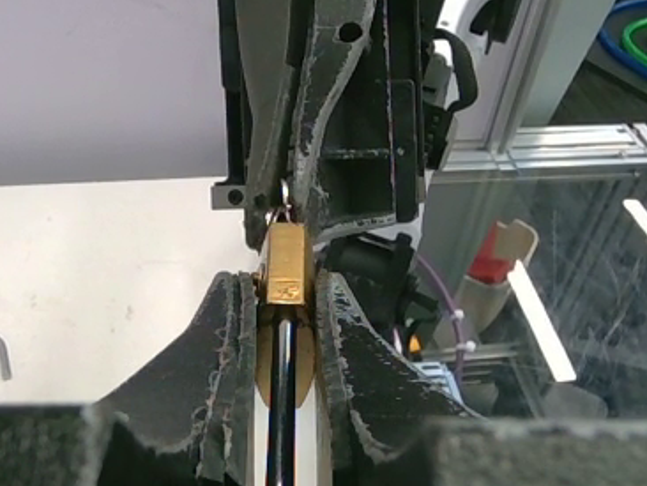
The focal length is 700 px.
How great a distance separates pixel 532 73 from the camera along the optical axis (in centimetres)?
82.7

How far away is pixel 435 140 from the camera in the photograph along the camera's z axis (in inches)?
14.73

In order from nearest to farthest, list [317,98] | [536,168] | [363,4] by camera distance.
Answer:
[317,98]
[363,4]
[536,168]

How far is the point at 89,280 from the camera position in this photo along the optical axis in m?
0.693

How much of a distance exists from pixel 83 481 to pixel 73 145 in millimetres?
836

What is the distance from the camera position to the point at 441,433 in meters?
0.041

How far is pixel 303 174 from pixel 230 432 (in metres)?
0.101

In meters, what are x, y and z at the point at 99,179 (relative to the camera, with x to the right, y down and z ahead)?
(-0.281, -0.080, 0.855)

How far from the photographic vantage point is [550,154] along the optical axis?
3.022 feet

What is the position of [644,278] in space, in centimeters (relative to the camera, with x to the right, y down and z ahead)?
(35.5, 3.9, 78.5)

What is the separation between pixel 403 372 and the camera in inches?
3.64

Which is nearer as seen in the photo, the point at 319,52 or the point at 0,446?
the point at 0,446

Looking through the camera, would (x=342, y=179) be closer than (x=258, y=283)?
No

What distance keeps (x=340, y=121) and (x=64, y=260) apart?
0.549 m

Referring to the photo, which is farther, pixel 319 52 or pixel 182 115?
pixel 182 115

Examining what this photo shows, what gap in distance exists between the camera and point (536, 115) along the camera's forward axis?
942mm

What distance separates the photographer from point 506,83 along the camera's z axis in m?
0.847

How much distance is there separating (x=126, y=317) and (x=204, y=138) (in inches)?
10.57

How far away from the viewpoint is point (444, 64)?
15.17 inches

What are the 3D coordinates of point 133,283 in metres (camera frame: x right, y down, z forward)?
(-0.192, 0.041, 0.694)

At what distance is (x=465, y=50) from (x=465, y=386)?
0.360 meters

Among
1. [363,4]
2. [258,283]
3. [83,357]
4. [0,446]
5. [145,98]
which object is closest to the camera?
[0,446]
